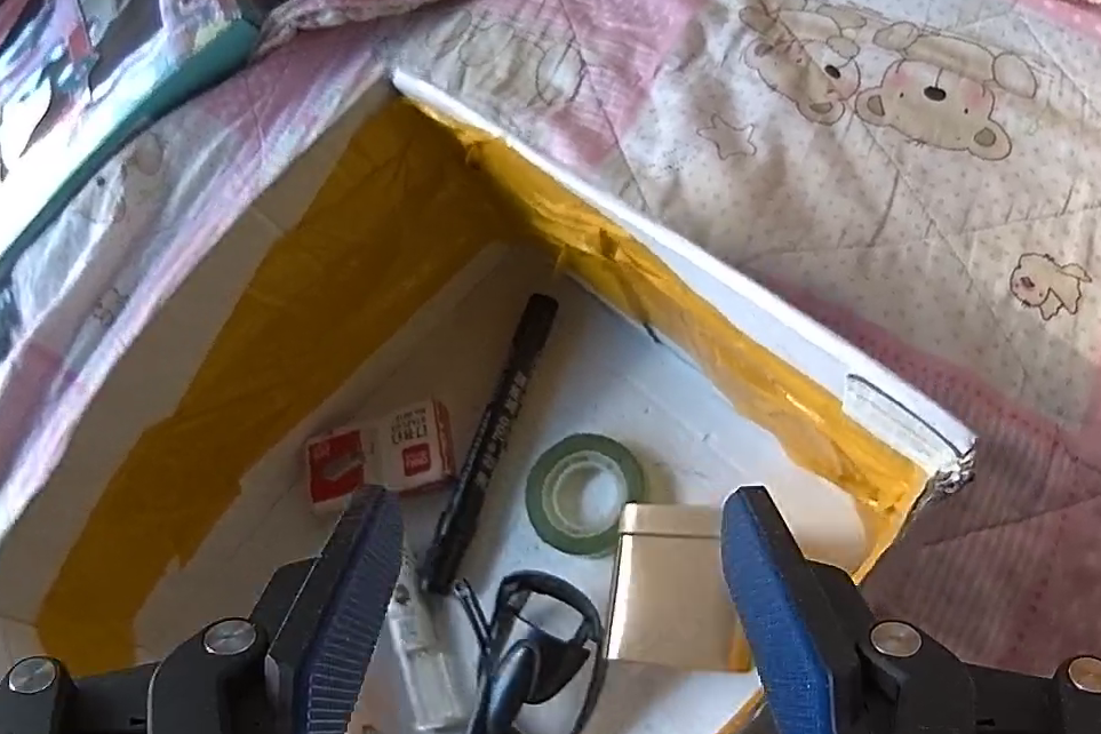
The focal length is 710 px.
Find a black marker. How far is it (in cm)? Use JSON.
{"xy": [452, 537], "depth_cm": 26.9}
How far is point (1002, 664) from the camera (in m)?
0.186
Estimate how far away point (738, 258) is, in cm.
29.1
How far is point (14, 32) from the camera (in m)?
0.505
